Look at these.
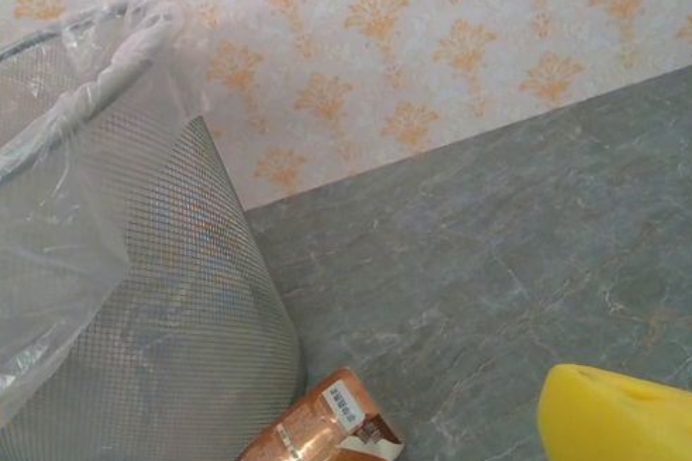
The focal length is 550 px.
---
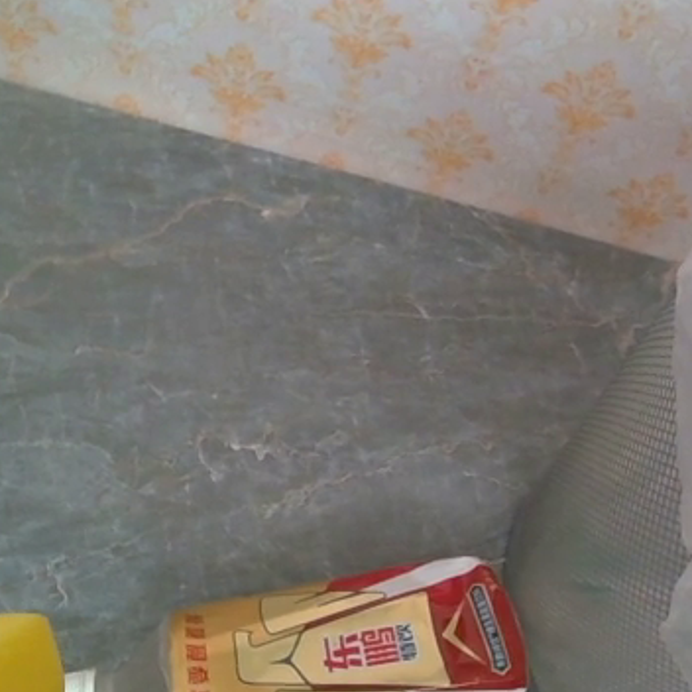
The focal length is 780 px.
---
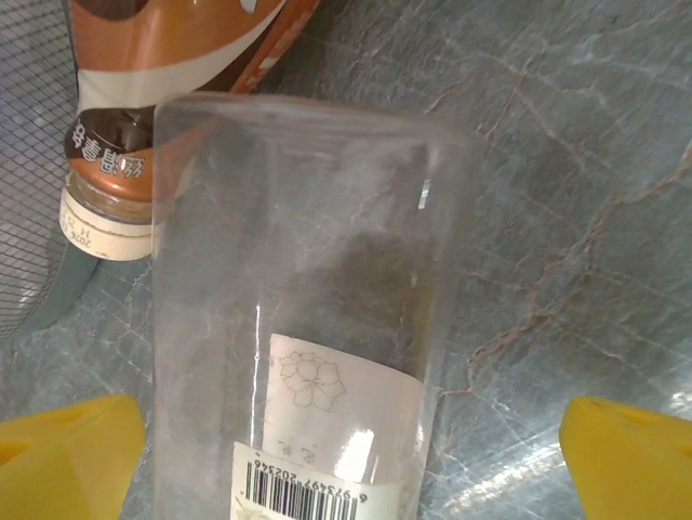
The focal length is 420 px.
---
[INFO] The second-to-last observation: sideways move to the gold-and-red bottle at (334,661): Left: 4.1 cm.
